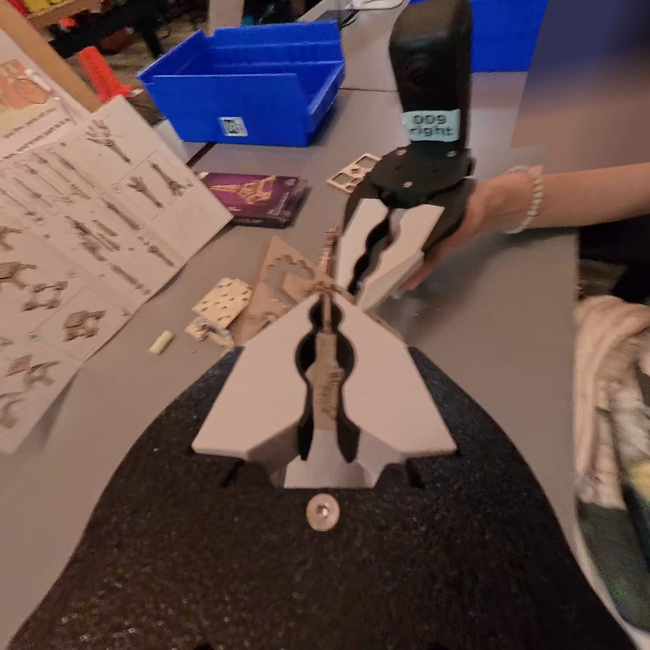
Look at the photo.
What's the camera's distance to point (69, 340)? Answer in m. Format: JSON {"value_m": 0.286}
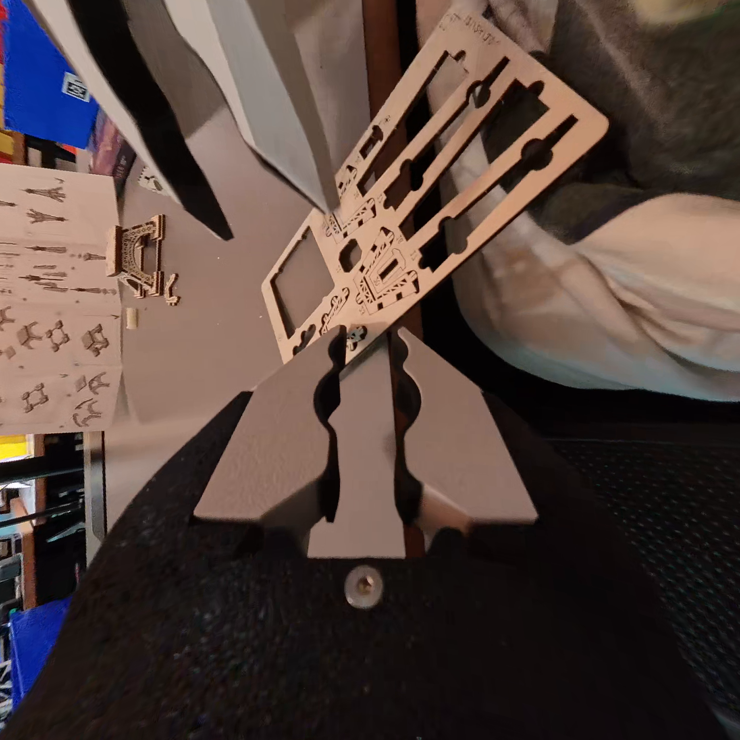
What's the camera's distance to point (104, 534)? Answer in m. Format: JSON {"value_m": 0.531}
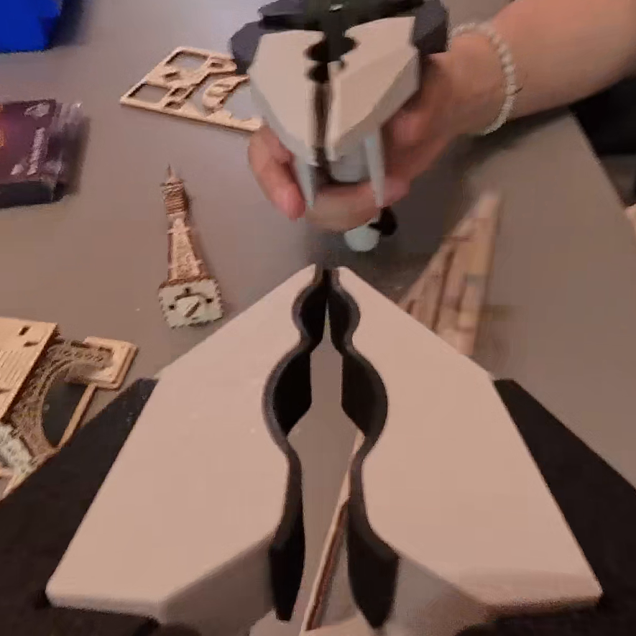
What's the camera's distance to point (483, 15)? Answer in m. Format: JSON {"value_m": 0.523}
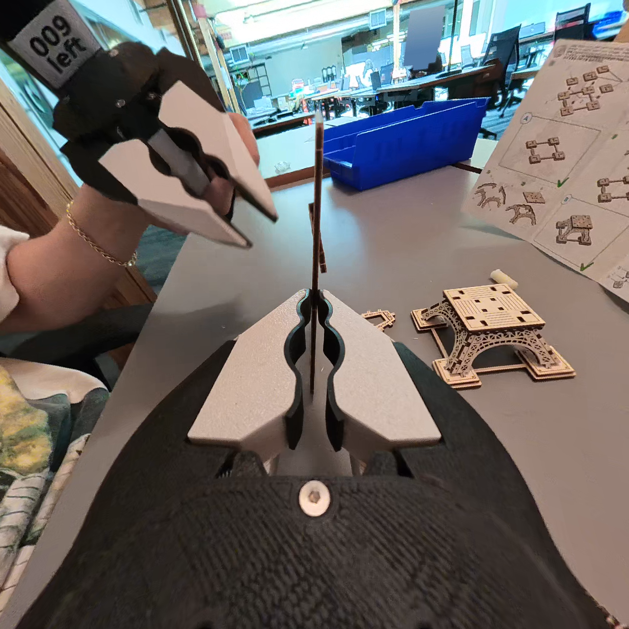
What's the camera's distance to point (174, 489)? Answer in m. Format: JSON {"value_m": 0.054}
